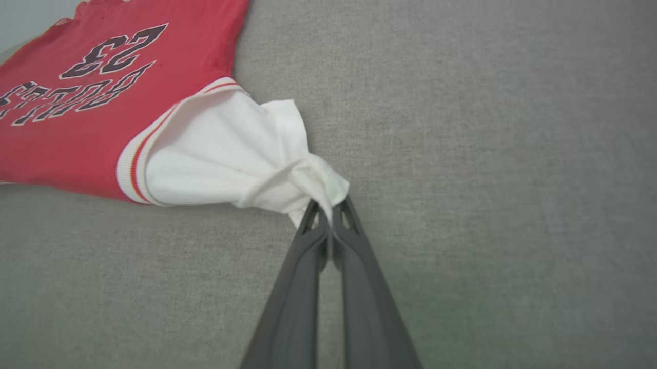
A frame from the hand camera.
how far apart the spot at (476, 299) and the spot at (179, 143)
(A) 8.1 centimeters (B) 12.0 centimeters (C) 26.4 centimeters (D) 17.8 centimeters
D
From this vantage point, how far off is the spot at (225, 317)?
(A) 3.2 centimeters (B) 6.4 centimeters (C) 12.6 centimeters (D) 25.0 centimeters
C
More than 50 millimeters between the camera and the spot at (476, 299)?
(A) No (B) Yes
B
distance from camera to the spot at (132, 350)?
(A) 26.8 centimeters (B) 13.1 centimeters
B
